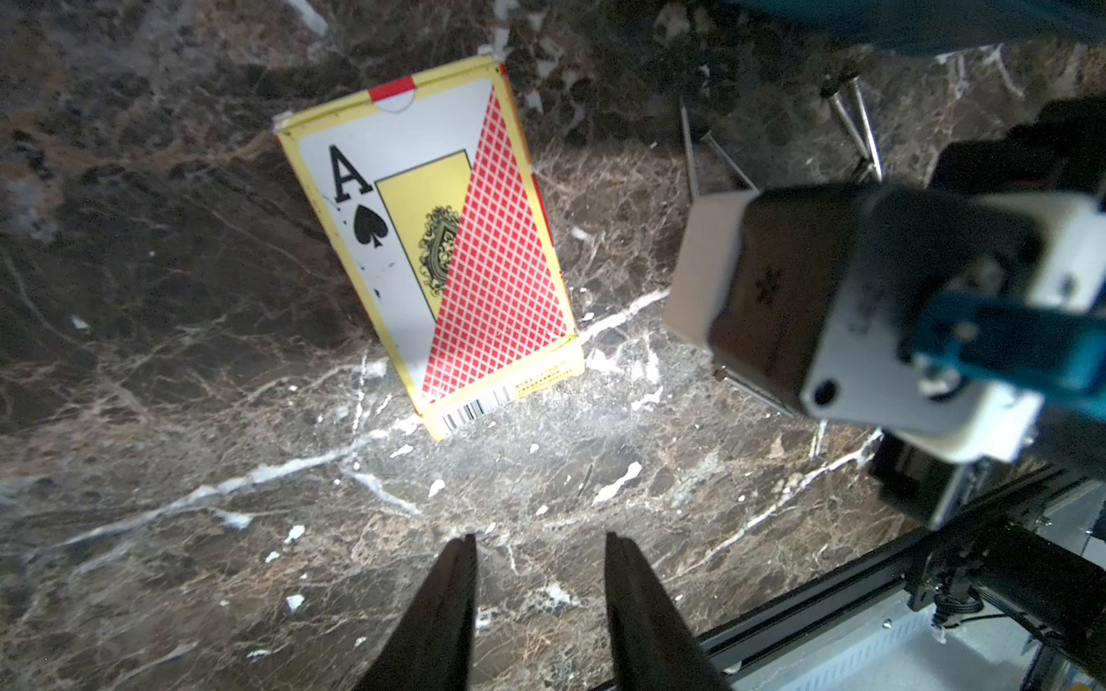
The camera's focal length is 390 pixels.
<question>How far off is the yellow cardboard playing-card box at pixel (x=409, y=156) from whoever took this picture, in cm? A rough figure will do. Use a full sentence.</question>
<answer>From the lens, the yellow cardboard playing-card box at pixel (x=409, y=156) is about 11 cm away.</answer>
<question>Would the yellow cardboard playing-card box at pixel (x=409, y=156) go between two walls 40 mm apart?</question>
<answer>no</answer>
